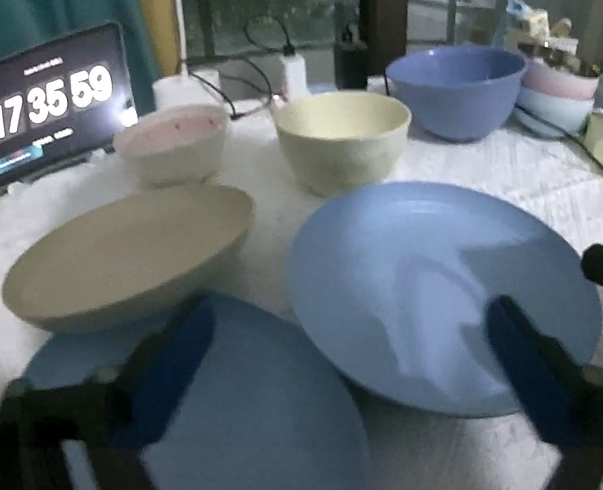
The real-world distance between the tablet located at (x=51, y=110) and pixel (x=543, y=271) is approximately 55.9 cm.
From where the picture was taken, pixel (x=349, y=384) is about 18.1 cm away.
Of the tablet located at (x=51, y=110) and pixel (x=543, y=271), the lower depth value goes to pixel (x=543, y=271).
